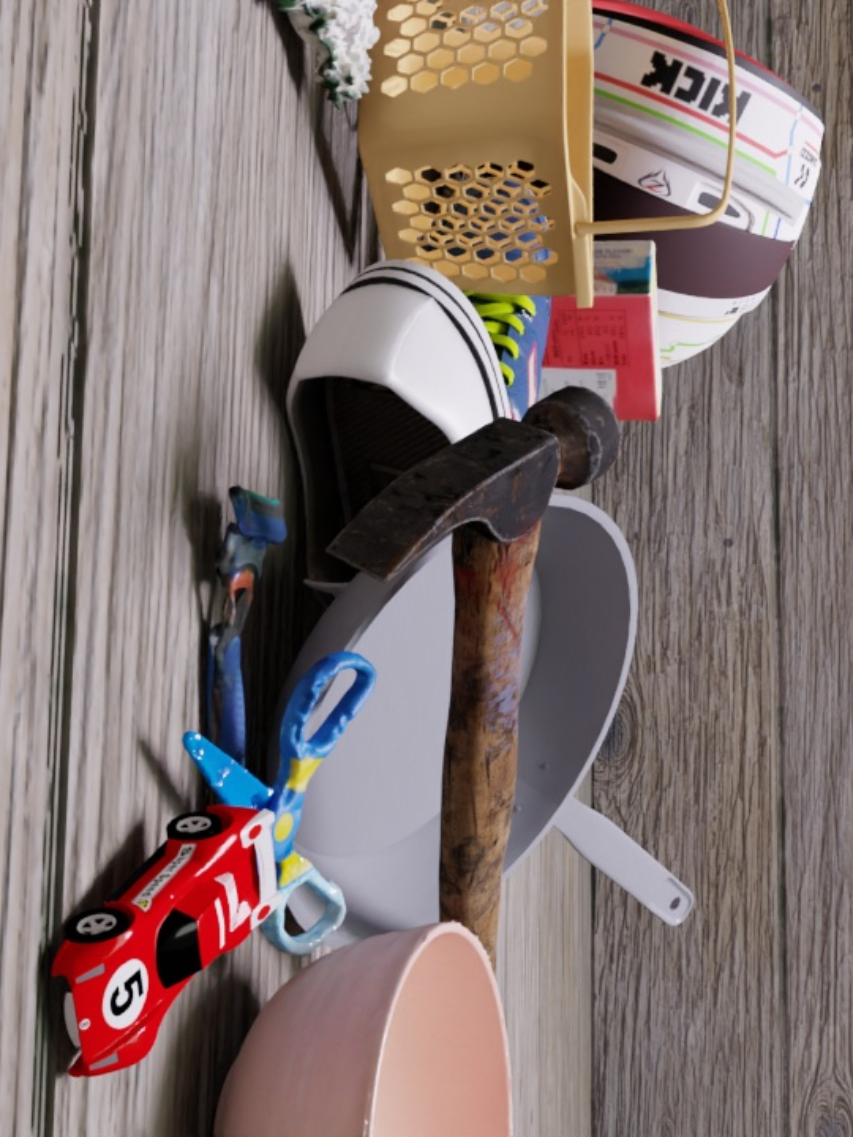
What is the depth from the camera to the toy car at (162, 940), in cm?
39.8
